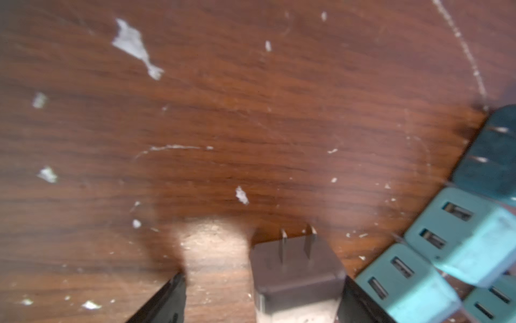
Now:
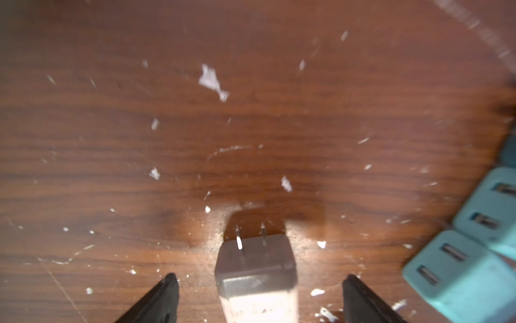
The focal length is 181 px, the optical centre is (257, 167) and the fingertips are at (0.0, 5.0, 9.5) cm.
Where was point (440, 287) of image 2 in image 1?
[387, 301]
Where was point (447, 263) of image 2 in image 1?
[395, 277]
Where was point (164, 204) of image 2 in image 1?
[69, 216]
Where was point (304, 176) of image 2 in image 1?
[263, 187]
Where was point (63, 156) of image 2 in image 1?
out of view
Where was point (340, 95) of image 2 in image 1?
[312, 94]
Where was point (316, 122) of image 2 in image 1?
[281, 124]
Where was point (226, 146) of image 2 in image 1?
[160, 144]
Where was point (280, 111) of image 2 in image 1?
[236, 104]
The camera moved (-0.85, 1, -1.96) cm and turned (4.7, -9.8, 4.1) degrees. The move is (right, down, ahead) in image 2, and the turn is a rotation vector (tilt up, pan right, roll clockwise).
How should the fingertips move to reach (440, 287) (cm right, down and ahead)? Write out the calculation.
Match in image 1: (387, 301)
Lens distortion: small
With the camera's turn undone = (387, 301) rotated by (-4.7, 9.8, -4.1) degrees = (467, 338)
Parallax in y = 338 − 287 = 51 px
Pixels from centre = 338 − 167 = 171 px
Depth = (focal length × move down − pixels from centre × move ahead) / parallax = (181 × 1 − 171 × (-1.96)) / 51 = (181 − (-335.16)) / 51 = 516.16 / 51 = 10.1 cm
Right of the camera ≈ 10.3 cm
Down from the camera ≈ 6.3 cm
Offset = (right, down, depth) − fingertips = (10.3, 6.3, 10.1) − (0.0, 5.0, 9.5) = (10.3, 1.3, 0.6) cm
Between the fingers? no
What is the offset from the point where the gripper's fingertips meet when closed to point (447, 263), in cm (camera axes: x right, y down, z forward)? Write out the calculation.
Match in image 1: (395, 277)
Lens distortion: small
With the camera's turn undone = (395, 277) rotated by (-4.7, 9.8, -4.1) degrees = (474, 307)
Parallax in y = 307 − 263 = 44 px
Pixels from centre = 307 − 167 = 140 px
Depth = (focal length × move down − pixels from centre × move ahead) / parallax = (181 × 1 − 140 × (-1.96)) / 44 = (181 − (-274.4)) / 44 = 455.4 / 44 = 10.3 cm
Right of the camera ≈ 10.8 cm
Down from the camera ≈ 5.1 cm
Offset = (right, down, depth) − fingertips = (10.8, 5.1, 10.3) − (0.0, 5.0, 9.5) = (10.8, 0.1, 0.8) cm
Between the fingers? no
